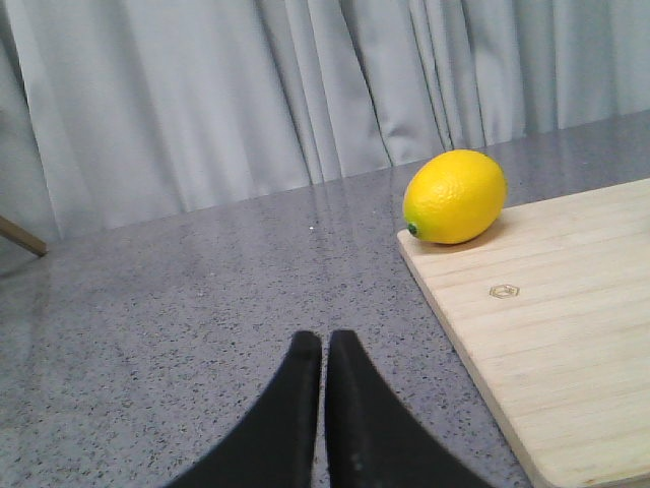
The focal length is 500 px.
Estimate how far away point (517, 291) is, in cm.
30.2
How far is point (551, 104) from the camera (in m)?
0.753
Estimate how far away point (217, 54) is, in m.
0.671
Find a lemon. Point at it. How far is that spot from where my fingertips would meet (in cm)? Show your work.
Where the fingertips would meet: pixel (323, 365), depth ≈ 11.6 cm
Lemon: pixel (454, 197), depth ≈ 35.3 cm
Ahead = object depth - fingertip depth = 35.3 - 11.6 = 23.7 cm
Right of the fingertips ≈ 9.1 cm
Down from the fingertips ≈ -5.1 cm
Total distance = √(ahead² + right² + down²) = √(23.7² + 9.1² + (-5.1)²) = 25.9 cm
